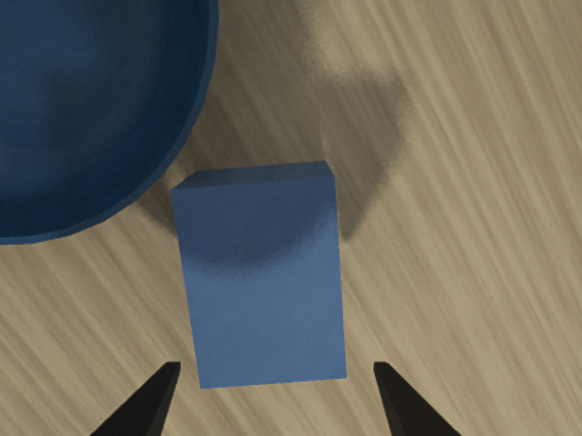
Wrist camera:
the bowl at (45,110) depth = 8 in.
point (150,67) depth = 7 in.
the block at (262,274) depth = 7 in.
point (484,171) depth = 8 in.
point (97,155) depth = 8 in.
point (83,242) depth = 8 in.
